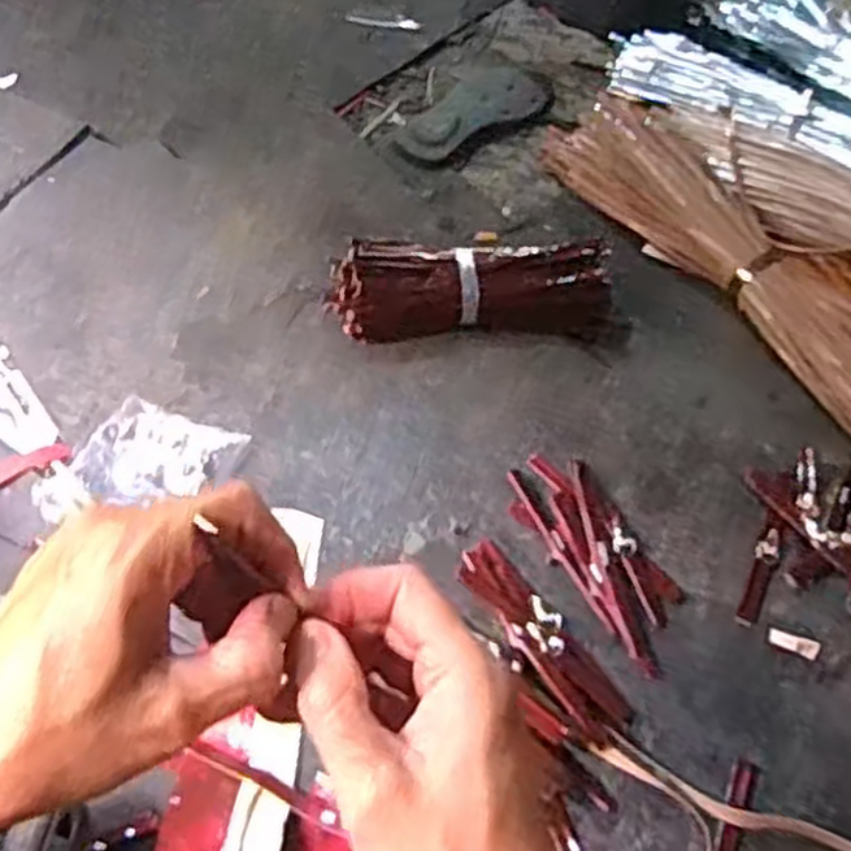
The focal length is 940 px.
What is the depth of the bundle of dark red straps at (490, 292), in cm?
87.5
